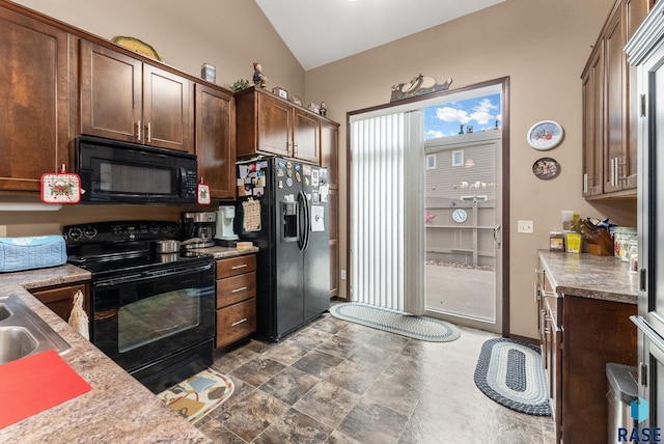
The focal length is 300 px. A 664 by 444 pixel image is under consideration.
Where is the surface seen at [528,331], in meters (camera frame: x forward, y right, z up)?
(2.72, 1.80, -1.00)

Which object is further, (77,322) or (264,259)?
(264,259)

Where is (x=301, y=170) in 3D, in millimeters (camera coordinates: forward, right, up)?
(3000, -309, 519)

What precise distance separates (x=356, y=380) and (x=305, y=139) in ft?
8.08

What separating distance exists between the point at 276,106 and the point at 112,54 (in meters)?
1.34

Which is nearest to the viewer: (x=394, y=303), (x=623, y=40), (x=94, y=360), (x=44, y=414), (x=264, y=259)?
(x=44, y=414)

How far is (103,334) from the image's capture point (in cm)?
174

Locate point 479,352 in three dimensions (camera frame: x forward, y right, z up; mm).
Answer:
(2553, 1272, -1120)

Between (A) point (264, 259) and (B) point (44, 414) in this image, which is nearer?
(B) point (44, 414)

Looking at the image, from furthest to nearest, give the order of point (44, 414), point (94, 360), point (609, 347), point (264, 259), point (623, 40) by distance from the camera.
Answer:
point (264, 259) > point (623, 40) > point (609, 347) > point (94, 360) > point (44, 414)

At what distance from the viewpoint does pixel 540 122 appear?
2.63 metres

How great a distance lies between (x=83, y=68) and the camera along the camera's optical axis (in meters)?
1.90

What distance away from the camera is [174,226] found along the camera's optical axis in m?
2.70

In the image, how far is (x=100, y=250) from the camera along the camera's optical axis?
2.22 metres

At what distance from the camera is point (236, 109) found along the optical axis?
2885 millimetres

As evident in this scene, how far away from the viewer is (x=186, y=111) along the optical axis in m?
2.46

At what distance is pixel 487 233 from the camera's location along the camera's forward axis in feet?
10.2

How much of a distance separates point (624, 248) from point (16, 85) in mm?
3833

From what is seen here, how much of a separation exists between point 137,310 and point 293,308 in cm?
135

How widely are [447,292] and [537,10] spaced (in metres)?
2.95

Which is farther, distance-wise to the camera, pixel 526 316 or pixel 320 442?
pixel 526 316

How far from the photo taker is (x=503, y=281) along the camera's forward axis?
2.85 metres

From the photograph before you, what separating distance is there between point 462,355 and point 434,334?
0.41 meters
